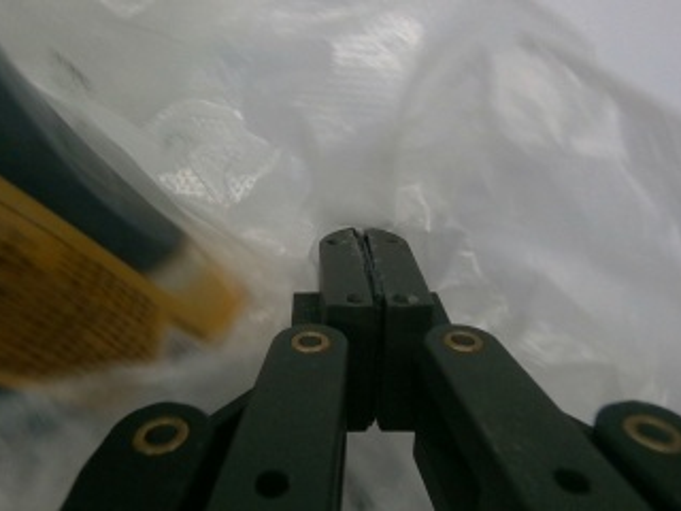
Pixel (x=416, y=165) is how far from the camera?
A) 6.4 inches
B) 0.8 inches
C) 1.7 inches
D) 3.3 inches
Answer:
A
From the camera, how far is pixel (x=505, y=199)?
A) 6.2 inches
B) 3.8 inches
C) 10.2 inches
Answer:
A
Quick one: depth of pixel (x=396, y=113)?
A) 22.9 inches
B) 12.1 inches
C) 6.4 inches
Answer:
C
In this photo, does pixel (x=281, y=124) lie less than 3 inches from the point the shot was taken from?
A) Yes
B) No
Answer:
B
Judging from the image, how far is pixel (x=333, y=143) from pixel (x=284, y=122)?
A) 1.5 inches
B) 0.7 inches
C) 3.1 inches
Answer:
B
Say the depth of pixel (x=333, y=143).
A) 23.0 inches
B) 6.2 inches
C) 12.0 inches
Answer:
B
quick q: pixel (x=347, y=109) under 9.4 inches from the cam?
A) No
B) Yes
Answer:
B
